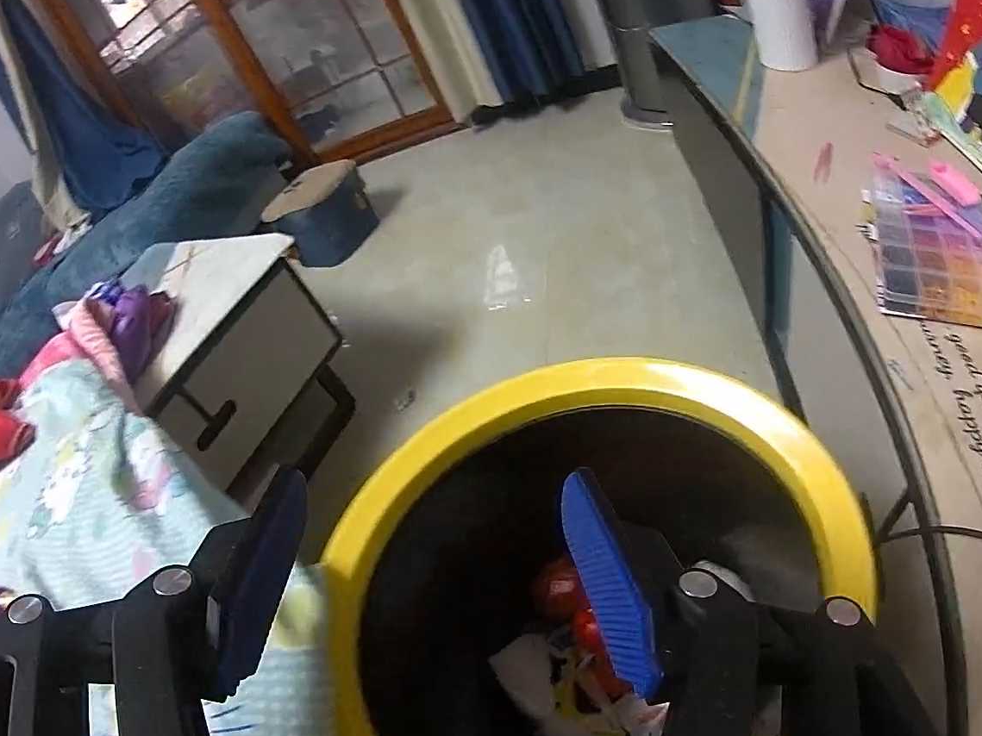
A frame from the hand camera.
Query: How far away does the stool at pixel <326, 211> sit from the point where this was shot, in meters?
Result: Approximately 1.54 m.
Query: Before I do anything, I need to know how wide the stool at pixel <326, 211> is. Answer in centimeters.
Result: Approximately 28 cm.
